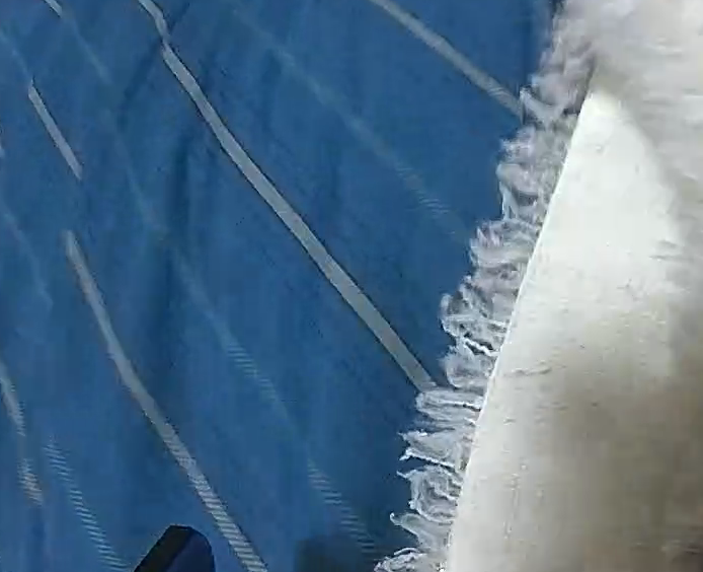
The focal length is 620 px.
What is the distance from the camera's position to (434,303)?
0.121 meters

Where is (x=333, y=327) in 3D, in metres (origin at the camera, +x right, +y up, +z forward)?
(-0.004, -0.008, 0.127)

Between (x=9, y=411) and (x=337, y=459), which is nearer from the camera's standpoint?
(x=337, y=459)

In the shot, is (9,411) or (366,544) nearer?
(366,544)

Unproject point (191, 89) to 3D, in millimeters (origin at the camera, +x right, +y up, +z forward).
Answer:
(-49, 59, 176)

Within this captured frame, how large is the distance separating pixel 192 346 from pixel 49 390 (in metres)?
0.055

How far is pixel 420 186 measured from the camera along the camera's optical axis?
0.429 ft

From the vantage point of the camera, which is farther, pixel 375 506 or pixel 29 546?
pixel 29 546

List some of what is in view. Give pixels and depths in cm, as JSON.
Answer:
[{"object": "blue striped bedcover", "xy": [253, 69], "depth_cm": 16.7}]

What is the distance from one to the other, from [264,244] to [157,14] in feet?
0.386

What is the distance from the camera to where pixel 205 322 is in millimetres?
141

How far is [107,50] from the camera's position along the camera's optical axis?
206 mm

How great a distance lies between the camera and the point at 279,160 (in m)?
0.150

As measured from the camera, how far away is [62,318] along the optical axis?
165 millimetres

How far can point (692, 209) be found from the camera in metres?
0.101

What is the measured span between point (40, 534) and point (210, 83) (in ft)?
0.445

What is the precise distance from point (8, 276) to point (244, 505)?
123mm

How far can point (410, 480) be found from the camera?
11.0 cm
